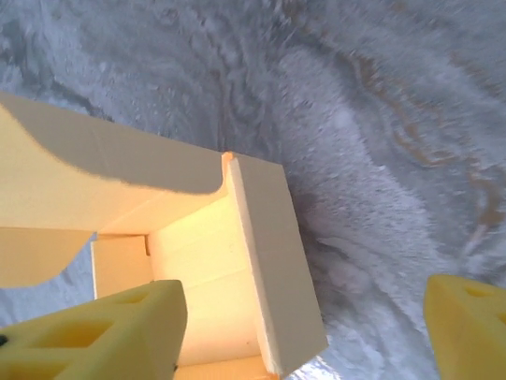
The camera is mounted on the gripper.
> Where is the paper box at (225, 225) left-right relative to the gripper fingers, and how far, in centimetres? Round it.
Left by 4 centimetres.
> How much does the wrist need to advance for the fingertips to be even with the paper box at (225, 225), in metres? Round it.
0.11 metres.
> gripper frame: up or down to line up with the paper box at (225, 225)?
Down.
